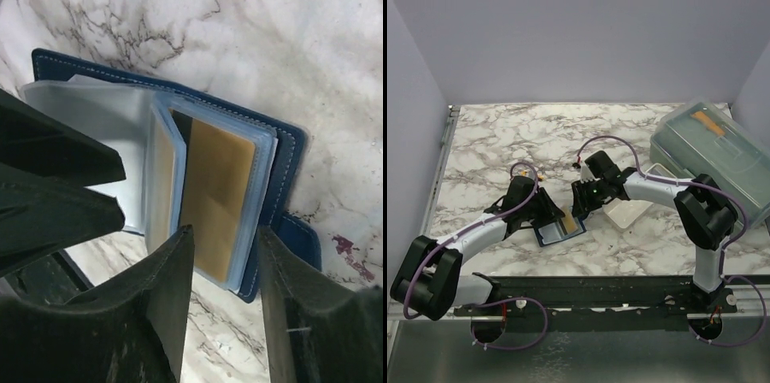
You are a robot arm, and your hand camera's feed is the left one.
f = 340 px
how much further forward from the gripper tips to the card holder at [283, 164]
2.3 centimeters from the fingertips.
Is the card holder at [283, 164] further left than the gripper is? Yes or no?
No.
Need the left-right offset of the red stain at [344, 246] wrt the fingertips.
Around 5.4 centimeters to the right.
